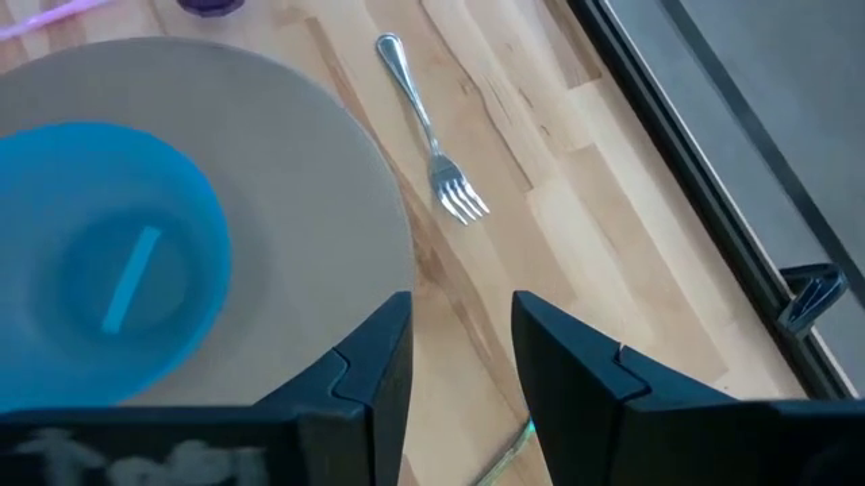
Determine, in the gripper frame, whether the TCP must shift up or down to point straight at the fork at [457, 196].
Go down.
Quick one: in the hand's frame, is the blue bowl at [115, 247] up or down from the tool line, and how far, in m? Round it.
It's 0.06 m down in the gripper's frame.
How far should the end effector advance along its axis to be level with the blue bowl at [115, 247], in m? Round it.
Around 0.19 m to go.
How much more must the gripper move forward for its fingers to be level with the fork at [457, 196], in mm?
Around 254 mm to go.
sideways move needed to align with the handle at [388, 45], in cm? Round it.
Roughly 5 cm left.
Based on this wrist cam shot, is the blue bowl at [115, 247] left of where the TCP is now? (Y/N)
Y
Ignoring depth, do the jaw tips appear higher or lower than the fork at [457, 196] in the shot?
The jaw tips are lower in the shot.
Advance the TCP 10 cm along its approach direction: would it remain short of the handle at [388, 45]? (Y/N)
Y
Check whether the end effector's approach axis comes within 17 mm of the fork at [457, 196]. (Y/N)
N
